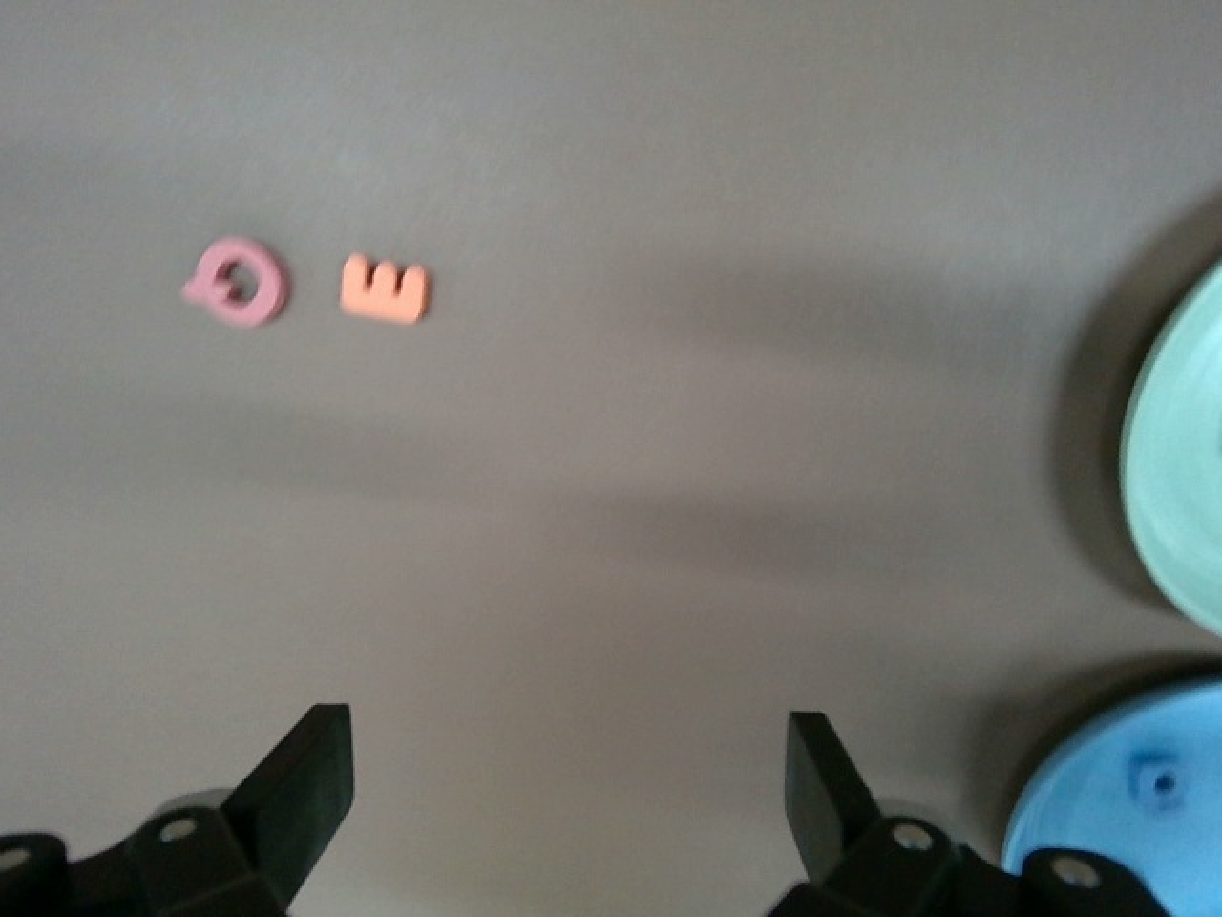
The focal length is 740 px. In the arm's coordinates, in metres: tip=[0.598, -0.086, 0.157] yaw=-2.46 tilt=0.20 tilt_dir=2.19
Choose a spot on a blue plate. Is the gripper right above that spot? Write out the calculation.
Blue plate: pixel (1127, 791)
Where the gripper would land: (598, 500)
Gap right in the picture ≈ 0.255 m
Gap up in the picture ≈ -0.152 m
Picture right, in the arm's axes = (cos(yaw), sin(yaw)) = (cos(-2.46), sin(-2.46)) = (-0.777, -0.630)
Picture up, in the arm's axes = (-sin(yaw), cos(yaw)) = (0.630, -0.777)
Move = gap right × picture right + gap up × picture up = 0.255 × (-0.777, -0.630) + (-0.152) × (0.630, -0.777) = (-0.294, -0.043) m
Goal = tip + move = (0.598, -0.086) + (-0.294, -0.043) = (0.304, -0.129) m
Length of the move = √((-0.294)² + (-0.043)²) = 0.297 m
Lined up (within 0.02 m)? 0.297 ≥ 0.02, so no
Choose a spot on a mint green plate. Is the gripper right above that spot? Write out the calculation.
Mint green plate: pixel (1173, 425)
Where the gripper would land: (598, 500)
Gap right in the picture ≈ 0.239 m
Gap up in the picture ≈ 0.033 m
Picture right, in the arm's axes = (cos(yaw), sin(yaw)) = (cos(-2.46), sin(-2.46)) = (-0.777, -0.630)
Picture up, in the arm's axes = (-sin(yaw), cos(yaw)) = (0.630, -0.777)
Move = gap right × picture right + gap up × picture up = 0.239 × (-0.777, -0.630) + 0.033 × (0.630, -0.777) = (-0.165, -0.176) m
Goal = tip + move = (0.598, -0.086) + (-0.165, -0.176) = (0.433, -0.262) m
Length of the move = √((-0.165)² + (-0.176)²) = 0.241 m
Lined up (within 0.02 m)? 0.241 ≥ 0.02, so no
